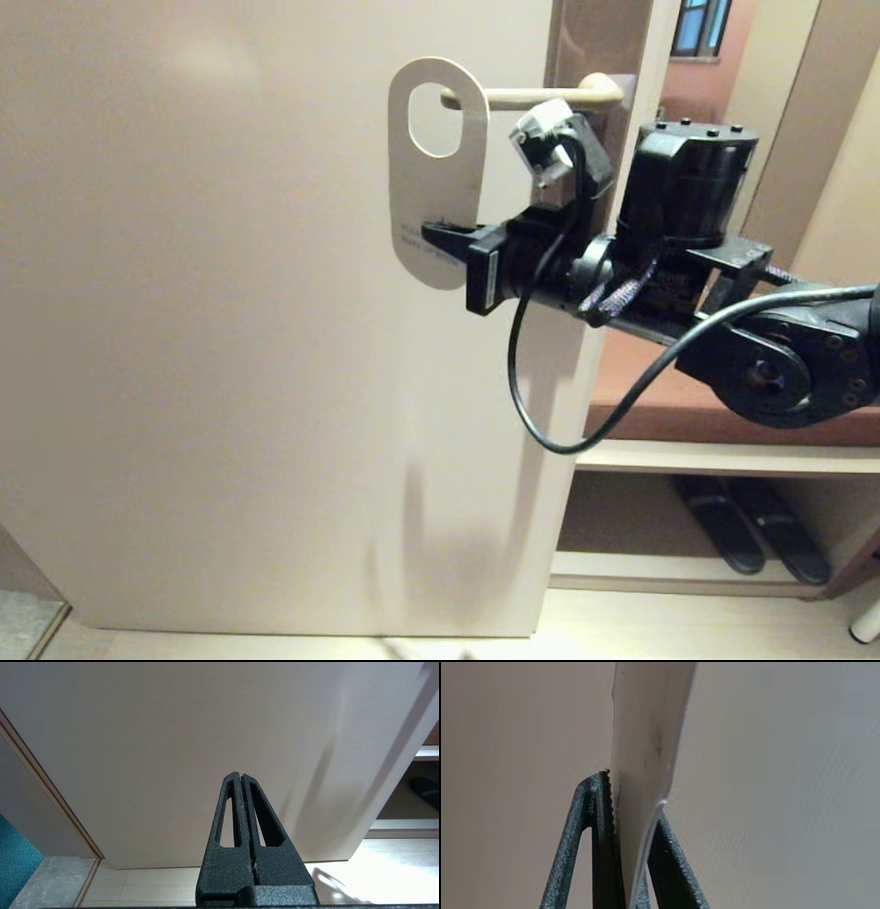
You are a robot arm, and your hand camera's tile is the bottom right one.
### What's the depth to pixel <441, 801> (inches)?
20.2in.

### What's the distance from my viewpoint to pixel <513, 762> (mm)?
340mm.

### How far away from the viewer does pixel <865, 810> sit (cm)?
15.8cm.

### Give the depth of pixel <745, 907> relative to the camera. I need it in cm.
20.7cm.

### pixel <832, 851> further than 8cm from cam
Yep.

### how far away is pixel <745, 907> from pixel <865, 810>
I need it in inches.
2.8in.

